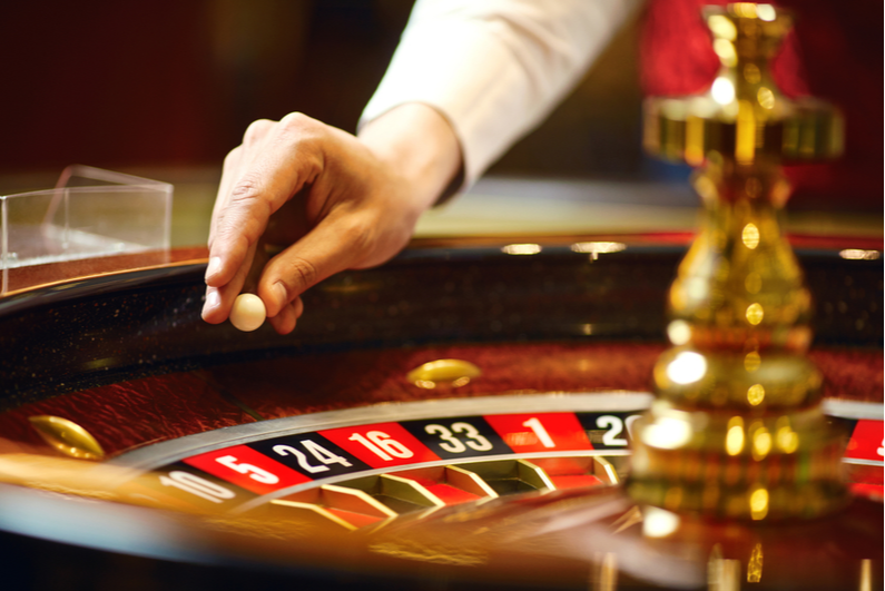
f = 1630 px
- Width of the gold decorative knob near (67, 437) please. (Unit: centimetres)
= 1.7
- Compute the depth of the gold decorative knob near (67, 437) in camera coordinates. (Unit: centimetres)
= 86.1
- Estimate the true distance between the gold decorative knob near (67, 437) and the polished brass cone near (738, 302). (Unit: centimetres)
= 37.4
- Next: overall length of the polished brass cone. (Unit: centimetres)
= 21.6
